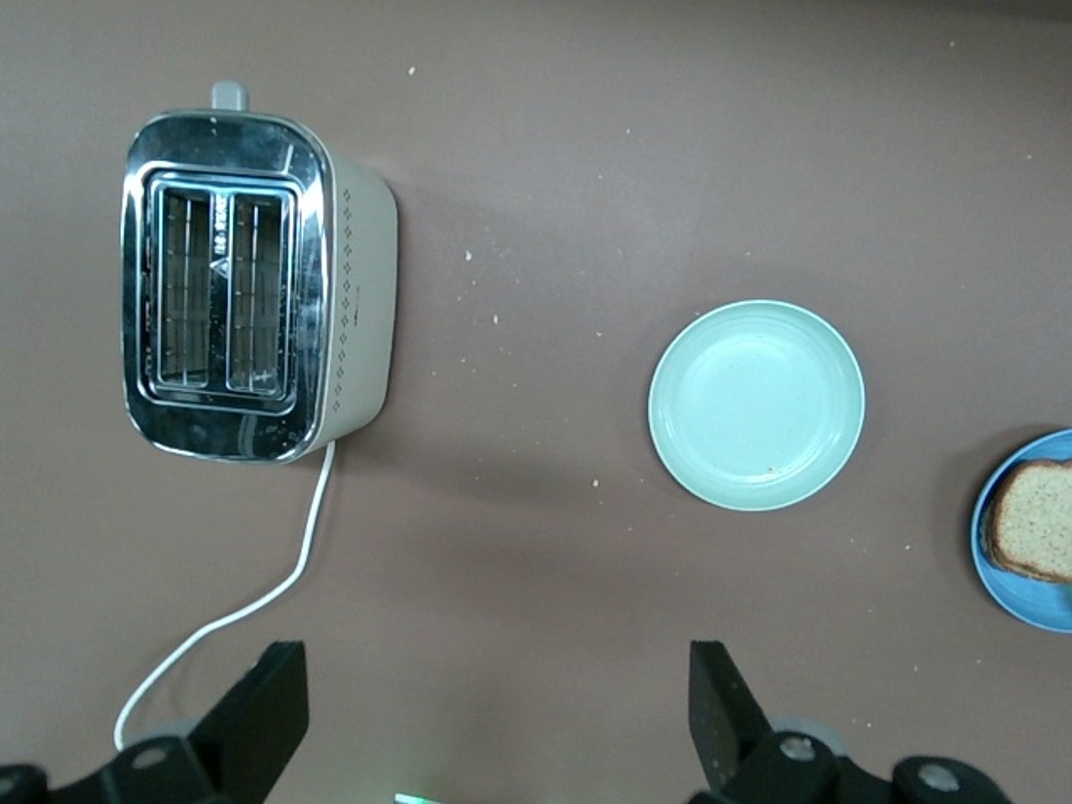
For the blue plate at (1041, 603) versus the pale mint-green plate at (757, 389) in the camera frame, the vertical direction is down.
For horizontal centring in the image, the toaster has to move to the right.
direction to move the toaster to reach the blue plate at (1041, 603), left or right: right
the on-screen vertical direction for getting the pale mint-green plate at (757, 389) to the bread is down
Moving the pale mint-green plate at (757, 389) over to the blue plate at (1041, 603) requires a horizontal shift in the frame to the right.
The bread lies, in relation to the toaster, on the right side of it in the image.
